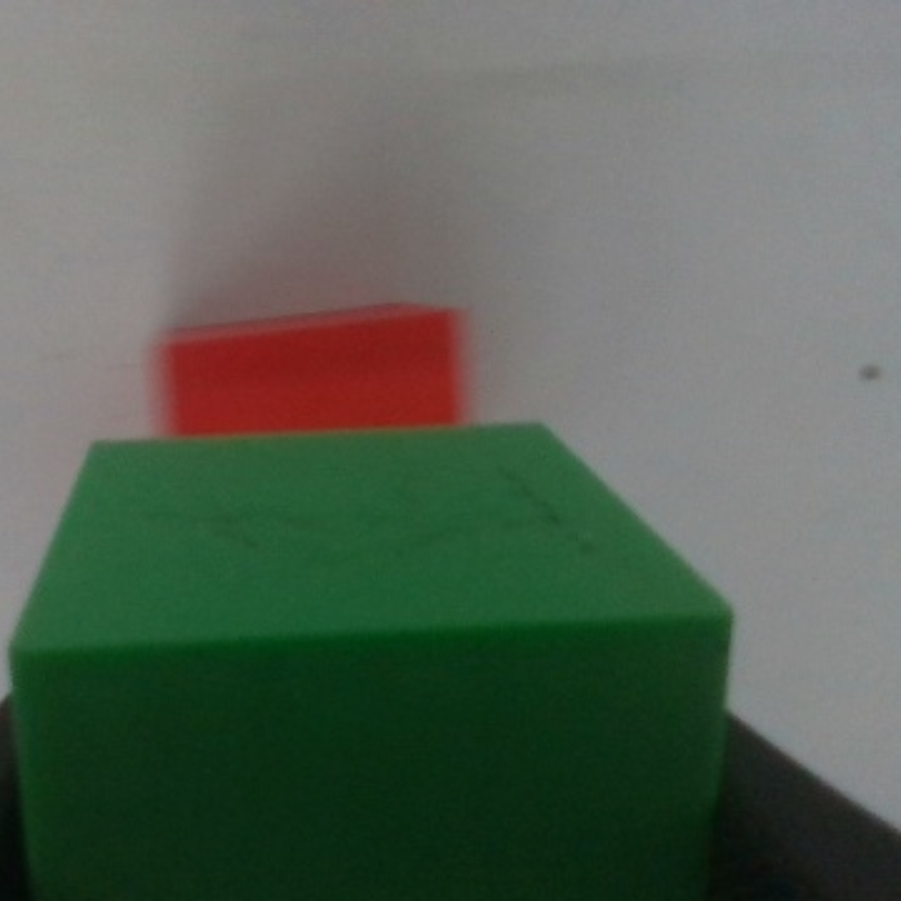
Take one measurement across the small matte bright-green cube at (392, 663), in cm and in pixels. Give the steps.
True size: about 5.7 cm
Edge pixels: (11, 663), (727, 663)
Apparent size = 727 - 11 = 716 px
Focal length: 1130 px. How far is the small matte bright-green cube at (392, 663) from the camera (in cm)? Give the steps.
Distance from the camera = focal length * true size / apparent size = 1130 * 5.7 / 716 = 9.0 cm
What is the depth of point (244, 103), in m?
0.22
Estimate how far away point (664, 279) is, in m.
0.23
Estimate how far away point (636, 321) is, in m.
0.23
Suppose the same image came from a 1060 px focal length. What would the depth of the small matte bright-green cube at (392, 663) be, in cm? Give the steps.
Distance from the camera = focal length * true size / apparent size = 1060 * 5.7 / 716 = 8.4 cm
